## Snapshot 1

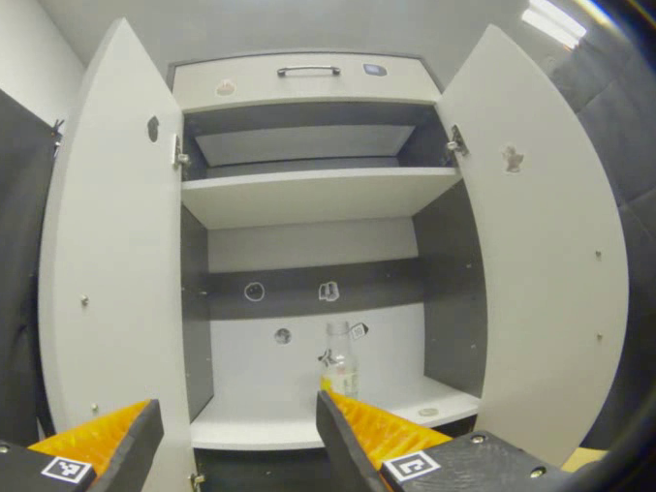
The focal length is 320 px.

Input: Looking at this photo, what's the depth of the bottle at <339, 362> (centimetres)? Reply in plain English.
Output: The distance from the camera to the bottle at <339, 362> is 48.4 cm.
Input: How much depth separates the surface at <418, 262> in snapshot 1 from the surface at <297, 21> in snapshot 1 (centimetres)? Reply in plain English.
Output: The difference in camera distance, the surface at <297, 21> in snapshot 1 minus the surface at <418, 262> in snapshot 1, is 66.8 cm.
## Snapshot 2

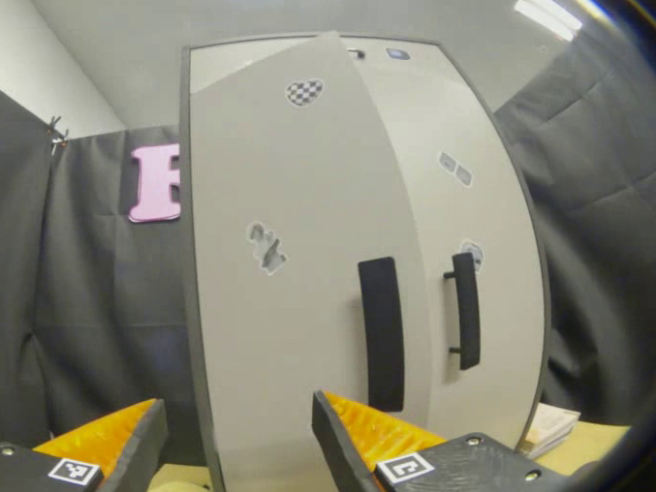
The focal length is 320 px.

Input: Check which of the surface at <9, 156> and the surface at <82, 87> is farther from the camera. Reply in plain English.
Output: As for the surface at <9, 156> and the surface at <82, 87>, the farther away is the surface at <82, 87>.
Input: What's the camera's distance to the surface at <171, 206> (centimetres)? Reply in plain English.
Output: From the lens, the surface at <171, 206> is about 92.6 cm away.
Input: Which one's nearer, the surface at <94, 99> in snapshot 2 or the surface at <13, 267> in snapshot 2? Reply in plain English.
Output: The nearer to the camera, of the surface at <94, 99> in snapshot 2 and the surface at <13, 267> in snapshot 2, is the surface at <13, 267> in snapshot 2.
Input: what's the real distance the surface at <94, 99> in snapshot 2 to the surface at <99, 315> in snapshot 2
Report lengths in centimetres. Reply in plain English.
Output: Straight-line distance, the surface at <94, 99> in snapshot 2 to the surface at <99, 315> in snapshot 2: 230.8 cm.
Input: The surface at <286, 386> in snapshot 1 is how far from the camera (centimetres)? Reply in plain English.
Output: In camera coordinates, the surface at <286, 386> in snapshot 1 has a depth of 65.5 cm.
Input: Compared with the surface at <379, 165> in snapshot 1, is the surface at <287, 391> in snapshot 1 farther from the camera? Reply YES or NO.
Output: NO.
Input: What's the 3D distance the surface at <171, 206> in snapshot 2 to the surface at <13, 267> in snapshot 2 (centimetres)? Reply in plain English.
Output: As the crow flies, the surface at <171, 206> in snapshot 2 to the surface at <13, 267> in snapshot 2 is 59.5 cm.
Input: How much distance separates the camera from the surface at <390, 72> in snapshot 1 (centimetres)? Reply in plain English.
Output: The depth of the surface at <390, 72> in snapshot 1 is 55.9 cm.
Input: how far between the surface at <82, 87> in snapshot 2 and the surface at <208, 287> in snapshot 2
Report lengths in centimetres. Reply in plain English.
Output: The vector from the surface at <82, 87> in snapshot 2 to the surface at <208, 287> in snapshot 2 has a length of 258.9 cm.
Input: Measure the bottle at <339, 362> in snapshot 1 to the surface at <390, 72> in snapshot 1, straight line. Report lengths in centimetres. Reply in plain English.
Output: The distance from the bottle at <339, 362> in snapshot 1 to the surface at <390, 72> in snapshot 1 is 64.2 cm.
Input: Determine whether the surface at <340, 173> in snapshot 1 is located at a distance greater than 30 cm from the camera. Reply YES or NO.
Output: YES.
